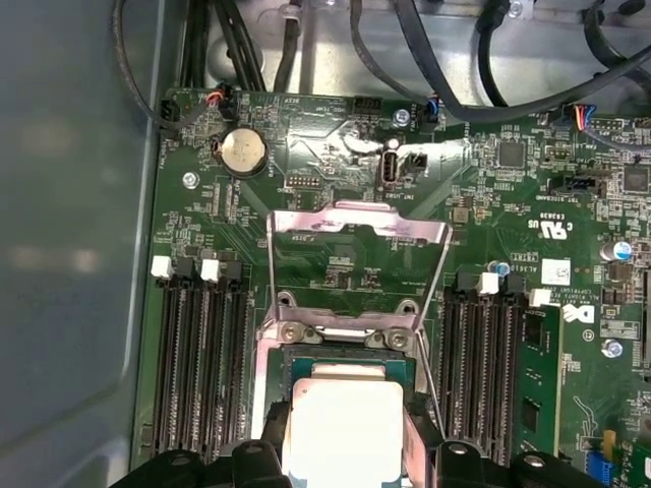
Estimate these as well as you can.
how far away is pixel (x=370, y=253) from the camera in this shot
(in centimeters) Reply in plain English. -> The photo places pixel (x=370, y=253) at a depth of 18.3 centimetres.
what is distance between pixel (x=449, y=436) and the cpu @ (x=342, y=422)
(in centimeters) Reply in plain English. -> Between pixel (x=449, y=436) and the cpu @ (x=342, y=422), the distance is 5.7 centimetres.
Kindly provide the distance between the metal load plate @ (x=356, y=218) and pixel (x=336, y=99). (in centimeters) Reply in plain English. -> The actual distance between the metal load plate @ (x=356, y=218) and pixel (x=336, y=99) is close to 8.3 centimetres.
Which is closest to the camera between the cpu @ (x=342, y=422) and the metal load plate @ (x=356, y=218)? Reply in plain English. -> For the cpu @ (x=342, y=422) versus the metal load plate @ (x=356, y=218), closer to the camera is the metal load plate.
